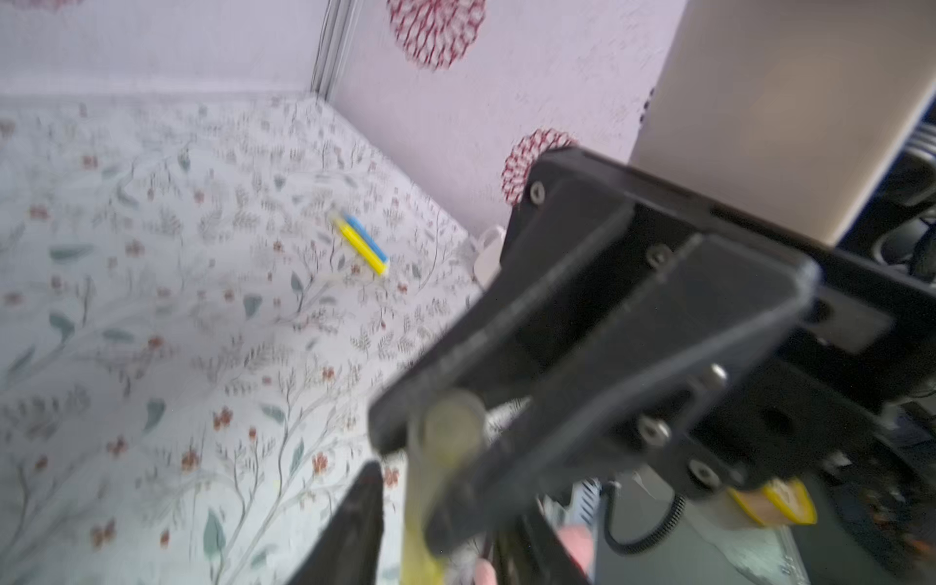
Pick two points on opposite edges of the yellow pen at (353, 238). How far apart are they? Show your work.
True span ≈ 12.0 cm
Opposite edges: (332, 216), (385, 272)
Span in pixels = sqrt((385 - 332)^2 + (272 - 216)^2) = 77 px
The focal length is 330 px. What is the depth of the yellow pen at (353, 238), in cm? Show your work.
Distance from the camera = focal length * true span / span in pixels = 330 * 12.0 / 77 = 51.4 cm
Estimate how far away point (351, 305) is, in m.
0.42
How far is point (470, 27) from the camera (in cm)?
61.3
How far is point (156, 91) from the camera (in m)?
0.50
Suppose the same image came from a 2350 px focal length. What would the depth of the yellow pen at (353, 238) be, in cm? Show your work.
Distance from the camera = focal length * true span / span in pixels = 2350 * 12.0 / 77 = 366.2 cm
